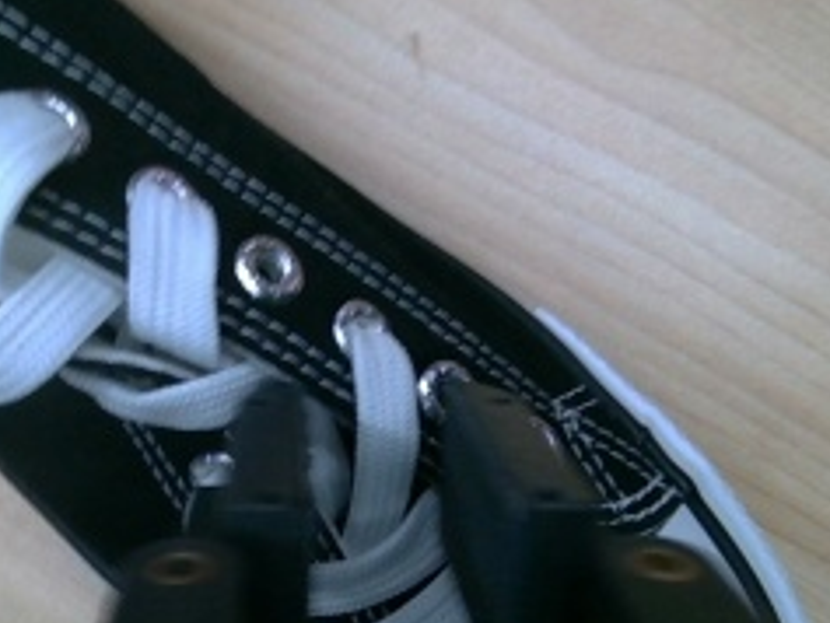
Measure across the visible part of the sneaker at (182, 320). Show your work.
Real span ≈ 7.8 cm
Opposite edges: (18, 485), (328, 175)
Span in pixels = √((328 - 18)² + (485 - 175)²) = 438 px
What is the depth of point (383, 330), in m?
0.124
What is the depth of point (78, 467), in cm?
13.2
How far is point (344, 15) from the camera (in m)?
0.163
